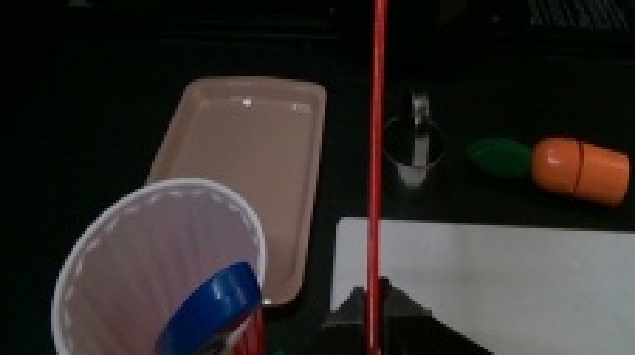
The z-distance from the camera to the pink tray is 37.6 cm.
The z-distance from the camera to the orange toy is 32.7 cm.
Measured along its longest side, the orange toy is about 12.0 cm.
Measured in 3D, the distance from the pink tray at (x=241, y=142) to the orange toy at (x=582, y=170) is 27.7 cm.
